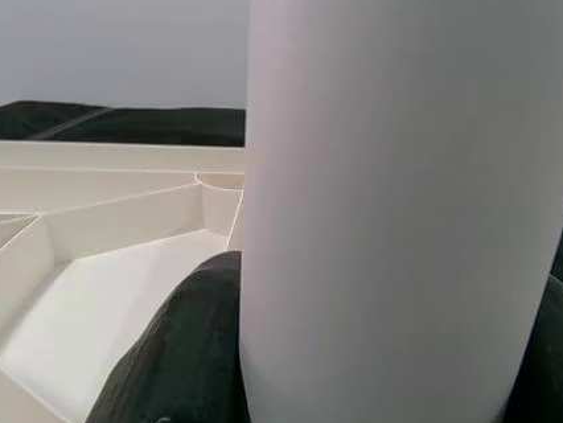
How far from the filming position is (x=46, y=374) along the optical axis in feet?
0.777

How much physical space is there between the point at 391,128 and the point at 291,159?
0.42 inches

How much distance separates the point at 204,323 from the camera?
2.52 inches

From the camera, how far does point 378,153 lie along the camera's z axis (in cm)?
5.2

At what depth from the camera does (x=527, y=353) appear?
60 millimetres

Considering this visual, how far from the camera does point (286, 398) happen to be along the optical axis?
0.060 metres

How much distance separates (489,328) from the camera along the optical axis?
0.054 meters

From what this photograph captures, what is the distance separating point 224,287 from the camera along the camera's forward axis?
0.070 m

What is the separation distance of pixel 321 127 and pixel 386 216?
11mm

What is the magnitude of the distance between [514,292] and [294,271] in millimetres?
23

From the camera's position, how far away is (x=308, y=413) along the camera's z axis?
0.059m

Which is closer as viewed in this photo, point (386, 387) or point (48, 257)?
point (386, 387)

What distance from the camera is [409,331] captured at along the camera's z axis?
2.11 inches

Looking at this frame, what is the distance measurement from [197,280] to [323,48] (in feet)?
0.113

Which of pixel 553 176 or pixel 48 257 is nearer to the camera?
pixel 553 176

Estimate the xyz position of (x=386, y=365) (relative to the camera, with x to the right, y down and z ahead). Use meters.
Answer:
(0.011, 0.016, 0.055)

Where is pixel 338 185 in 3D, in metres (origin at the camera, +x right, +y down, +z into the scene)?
(0.006, -0.003, 0.053)

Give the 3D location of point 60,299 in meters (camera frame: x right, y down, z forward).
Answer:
(-0.117, 0.046, 0.287)

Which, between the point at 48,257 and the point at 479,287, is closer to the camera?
the point at 479,287

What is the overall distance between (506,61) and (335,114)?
0.057 ft
